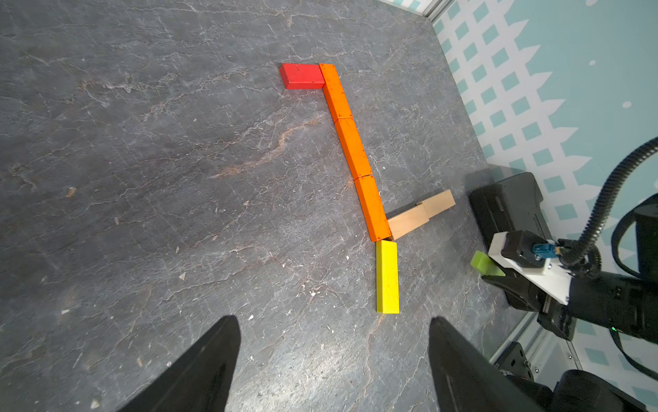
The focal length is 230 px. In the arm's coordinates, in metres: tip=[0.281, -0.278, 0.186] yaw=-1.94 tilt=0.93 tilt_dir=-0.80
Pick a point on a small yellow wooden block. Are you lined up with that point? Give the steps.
Small yellow wooden block: at (387, 248)
Going straight down, the gripper lands at: (250, 306)
Error right in the image ≈ 0.178 m
Error up in the image ≈ 0.067 m
Image right, in the arm's axes = (cos(yaw), sin(yaw)) = (cos(-1.94), sin(-1.94)) = (-0.361, -0.933)
Image up, in the arm's axes = (-sin(yaw), cos(yaw)) = (0.933, -0.361)
Move = error right × image right + error up × image up = 0.178 × (-0.361, -0.933) + 0.067 × (0.933, -0.361) = (-0.002, -0.190) m
Goal = tip + move = (0.281, -0.278) + (-0.002, -0.190) = (0.279, -0.468) m
Length of the move = √((-0.002)² + (-0.190)²) = 0.190 m
Lined up (within 0.02 m)? 0.190 ≥ 0.02, so no
